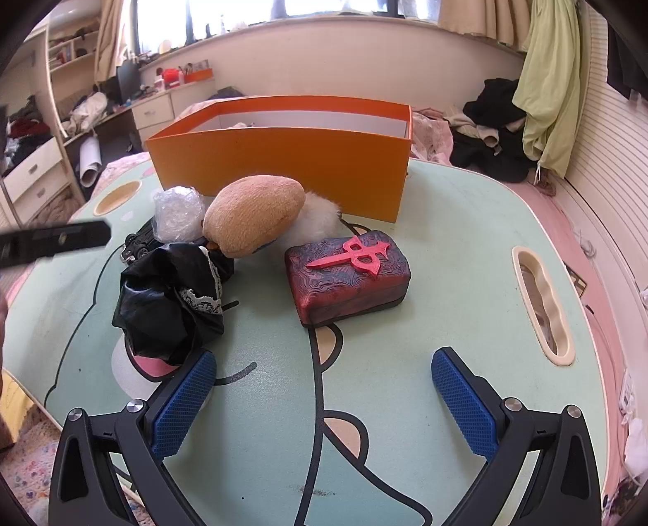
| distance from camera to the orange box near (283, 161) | 17 centimetres |
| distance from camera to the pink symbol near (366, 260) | 13 centimetres |
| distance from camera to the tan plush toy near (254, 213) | 12 centimetres |
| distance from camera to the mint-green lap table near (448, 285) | 15 centimetres |
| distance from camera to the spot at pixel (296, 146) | 16 centimetres |
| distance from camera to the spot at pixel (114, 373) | 10 centimetres |
